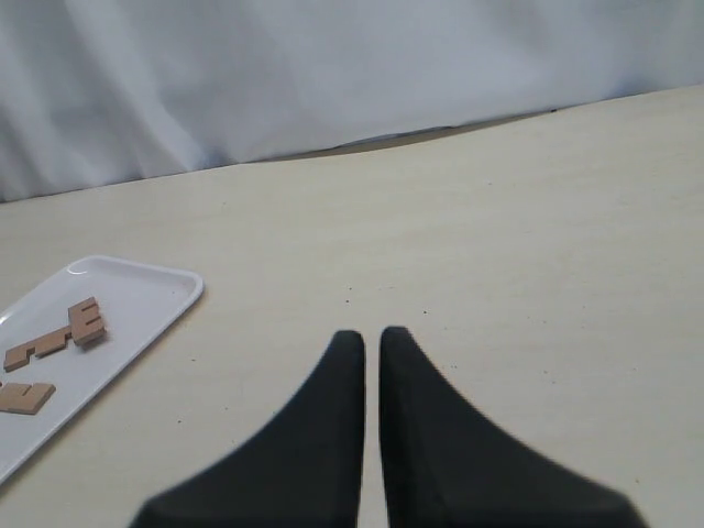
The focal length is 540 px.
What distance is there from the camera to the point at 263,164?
713 millimetres

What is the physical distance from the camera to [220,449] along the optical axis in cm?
33.9

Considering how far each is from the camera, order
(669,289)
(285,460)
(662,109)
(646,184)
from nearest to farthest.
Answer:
(285,460) < (669,289) < (646,184) < (662,109)

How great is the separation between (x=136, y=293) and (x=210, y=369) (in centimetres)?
15.8

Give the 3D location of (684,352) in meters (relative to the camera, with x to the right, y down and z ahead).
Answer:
(0.202, 0.067, 0.330)

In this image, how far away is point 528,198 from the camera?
50.8 centimetres

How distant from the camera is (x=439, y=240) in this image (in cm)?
48.3

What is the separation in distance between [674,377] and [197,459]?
28.8cm

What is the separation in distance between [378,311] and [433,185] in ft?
0.657

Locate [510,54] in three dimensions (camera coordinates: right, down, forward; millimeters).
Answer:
(180, -211, 613)

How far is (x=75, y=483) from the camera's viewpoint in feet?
1.121

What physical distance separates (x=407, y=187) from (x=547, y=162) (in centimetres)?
14.4

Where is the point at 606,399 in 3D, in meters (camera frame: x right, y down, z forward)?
(0.147, 0.091, 0.314)

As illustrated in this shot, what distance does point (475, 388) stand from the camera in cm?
33.9

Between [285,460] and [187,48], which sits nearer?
[285,460]

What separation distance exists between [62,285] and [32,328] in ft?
0.209

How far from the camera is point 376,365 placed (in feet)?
1.219

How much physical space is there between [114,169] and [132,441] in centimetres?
49.8

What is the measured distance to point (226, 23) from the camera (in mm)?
625

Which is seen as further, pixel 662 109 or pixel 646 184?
pixel 662 109

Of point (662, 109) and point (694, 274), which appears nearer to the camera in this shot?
point (694, 274)

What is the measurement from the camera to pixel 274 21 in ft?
2.008

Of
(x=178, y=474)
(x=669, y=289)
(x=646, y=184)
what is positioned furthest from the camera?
(x=646, y=184)
